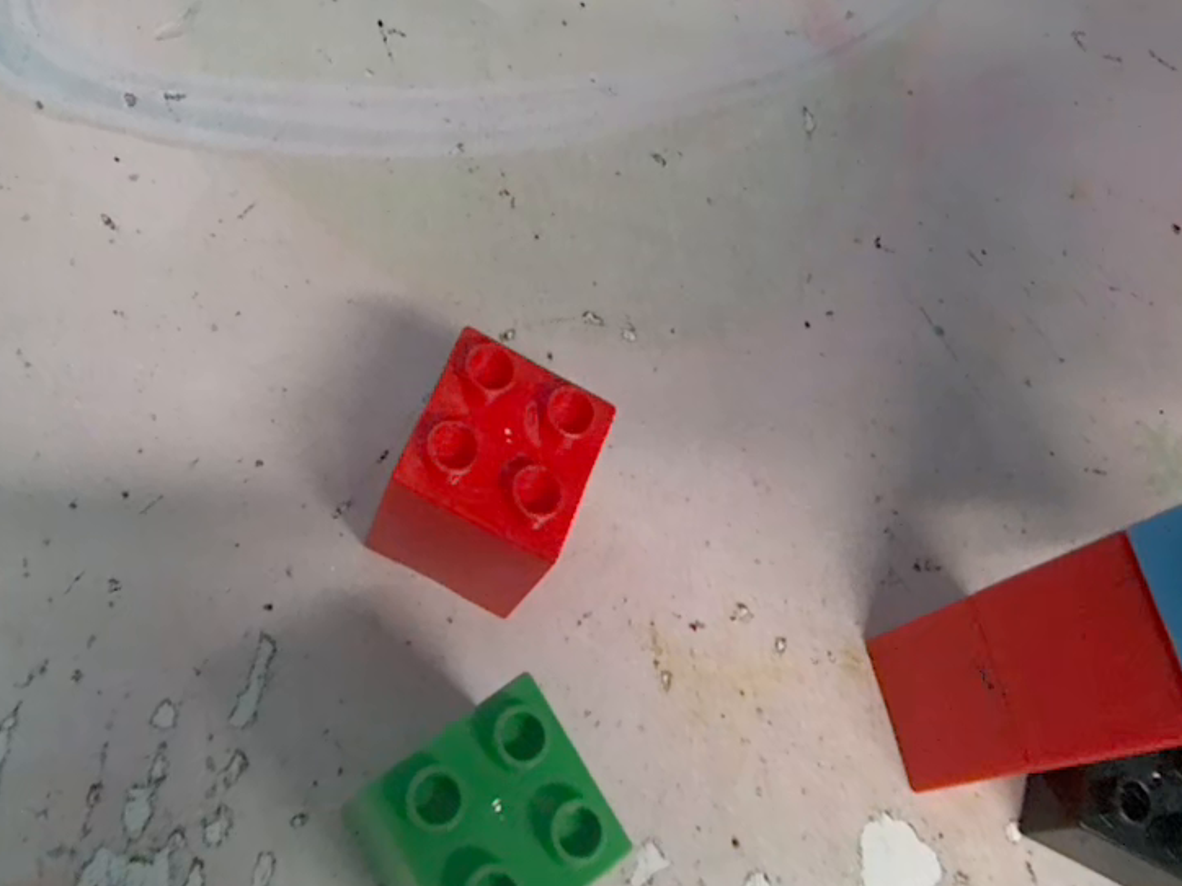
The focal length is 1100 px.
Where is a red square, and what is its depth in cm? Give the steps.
Pixel: (488, 482)
Edges: (410, 435), (573, 515)
Span in the image = sqrt((573 - 410)^2 + (515 - 435)^2) = 182 px
True span: about 3.1 cm
Depth = focal length * true span / span in the image = 1100 * 3.1 / 182 = 18.7 cm
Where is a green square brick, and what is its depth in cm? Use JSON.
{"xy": [488, 828], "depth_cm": 17.2}
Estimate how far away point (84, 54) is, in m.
0.243
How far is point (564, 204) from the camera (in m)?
0.263
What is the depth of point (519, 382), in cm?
20.0
